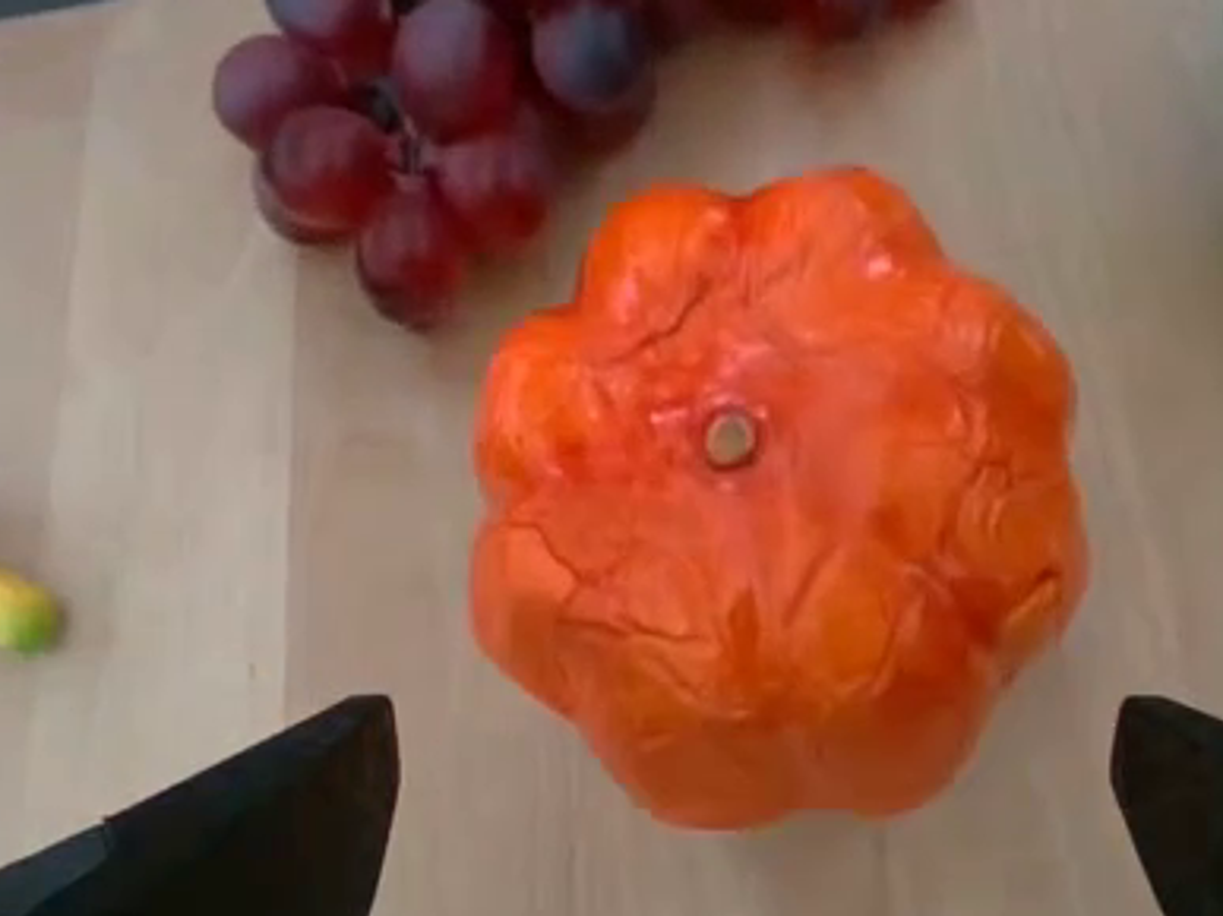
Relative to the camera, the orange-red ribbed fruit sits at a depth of 11cm.
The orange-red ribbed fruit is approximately 7cm in width.
